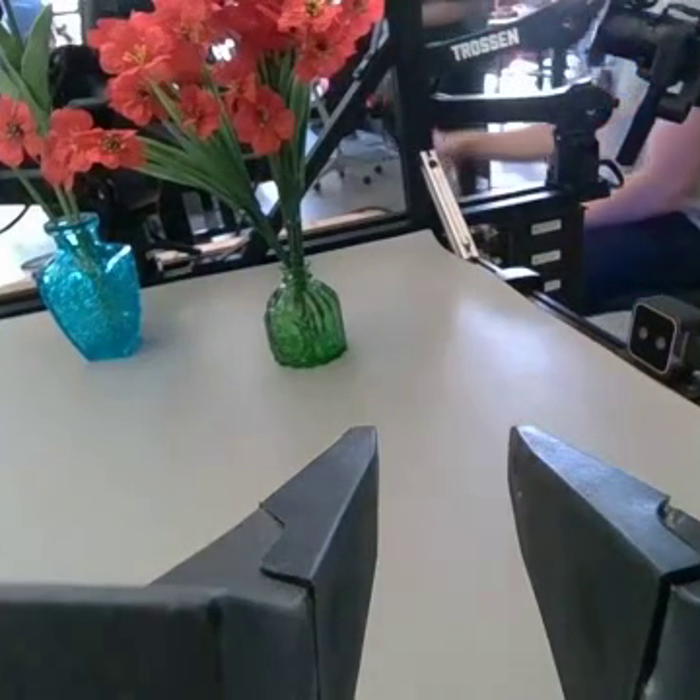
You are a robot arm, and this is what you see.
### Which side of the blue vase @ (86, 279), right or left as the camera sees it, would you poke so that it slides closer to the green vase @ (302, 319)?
left

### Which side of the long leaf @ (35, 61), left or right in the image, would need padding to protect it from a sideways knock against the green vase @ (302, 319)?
right

